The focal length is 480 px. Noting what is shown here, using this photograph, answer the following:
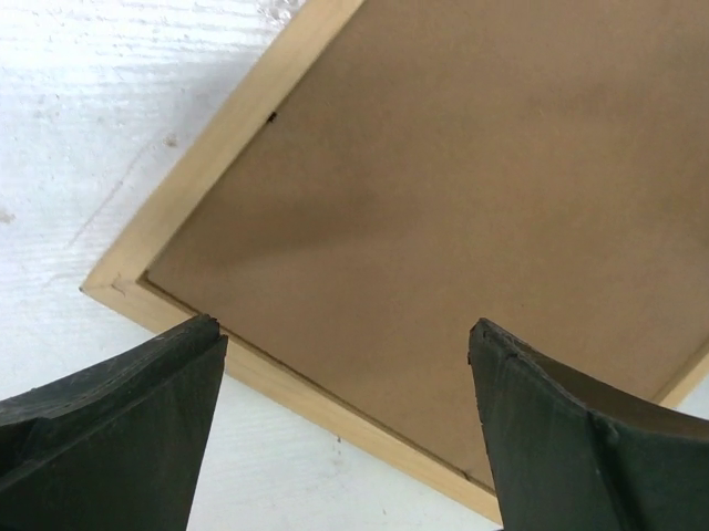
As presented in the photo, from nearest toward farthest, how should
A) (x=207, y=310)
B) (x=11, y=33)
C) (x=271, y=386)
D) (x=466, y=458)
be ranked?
1. (x=11, y=33)
2. (x=207, y=310)
3. (x=271, y=386)
4. (x=466, y=458)

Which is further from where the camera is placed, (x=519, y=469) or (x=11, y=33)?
(x=11, y=33)

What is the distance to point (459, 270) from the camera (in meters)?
0.252

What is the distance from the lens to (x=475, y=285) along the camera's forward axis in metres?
0.257

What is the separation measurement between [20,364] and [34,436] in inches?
7.09

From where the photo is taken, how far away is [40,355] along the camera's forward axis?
0.211 meters

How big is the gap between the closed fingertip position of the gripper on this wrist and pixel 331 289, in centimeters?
9.0

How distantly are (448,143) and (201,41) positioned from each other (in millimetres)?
115

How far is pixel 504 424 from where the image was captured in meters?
0.111

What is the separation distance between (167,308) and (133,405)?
13.3 cm

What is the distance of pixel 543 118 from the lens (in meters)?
0.233

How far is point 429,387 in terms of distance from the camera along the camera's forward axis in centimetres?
27.6

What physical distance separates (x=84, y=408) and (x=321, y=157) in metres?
0.159

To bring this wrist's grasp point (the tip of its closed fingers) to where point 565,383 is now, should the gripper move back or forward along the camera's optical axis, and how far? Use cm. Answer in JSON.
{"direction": "back", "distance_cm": 5.9}

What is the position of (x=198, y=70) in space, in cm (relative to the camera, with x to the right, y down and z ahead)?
(-6.2, -7.8, 19.1)

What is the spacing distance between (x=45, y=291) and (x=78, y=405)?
152mm

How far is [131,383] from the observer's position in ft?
0.300

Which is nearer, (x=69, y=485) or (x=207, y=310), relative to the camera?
(x=69, y=485)

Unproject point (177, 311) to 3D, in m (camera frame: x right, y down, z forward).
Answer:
(-0.080, 0.021, 0.218)

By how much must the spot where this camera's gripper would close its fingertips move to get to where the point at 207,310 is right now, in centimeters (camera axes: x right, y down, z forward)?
(-6.5, 0.2, 7.4)

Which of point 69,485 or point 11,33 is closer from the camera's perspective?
point 69,485

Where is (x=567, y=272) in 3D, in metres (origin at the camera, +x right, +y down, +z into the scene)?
(0.121, 0.004, 0.269)

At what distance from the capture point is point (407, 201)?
232 millimetres

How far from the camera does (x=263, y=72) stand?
198mm

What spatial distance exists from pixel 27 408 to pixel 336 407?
0.199 metres

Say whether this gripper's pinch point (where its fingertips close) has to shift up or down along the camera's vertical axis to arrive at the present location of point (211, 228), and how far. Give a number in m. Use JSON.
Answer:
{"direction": "up", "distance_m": 0.035}

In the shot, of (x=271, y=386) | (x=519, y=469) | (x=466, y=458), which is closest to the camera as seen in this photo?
(x=519, y=469)
